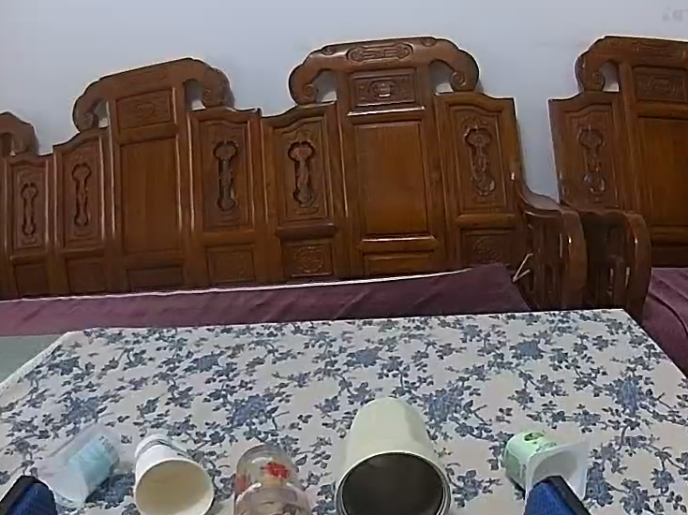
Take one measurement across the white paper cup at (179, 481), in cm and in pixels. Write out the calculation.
True size ≈ 6.9 cm
Edge pixels: (134, 481), (211, 481)
Size in the image = 211 - 134 = 77 px
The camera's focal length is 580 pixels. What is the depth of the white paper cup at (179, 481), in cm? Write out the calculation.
Distance from the camera = focal length * true size / size in the image = 580 * 6.9 / 77 = 52.0 cm
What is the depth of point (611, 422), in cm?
55.4
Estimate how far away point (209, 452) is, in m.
0.61
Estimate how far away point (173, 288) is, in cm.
167.6
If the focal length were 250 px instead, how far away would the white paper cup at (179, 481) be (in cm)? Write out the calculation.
Distance from the camera = focal length * true size / size in the image = 250 * 6.9 / 77 = 22.4 cm
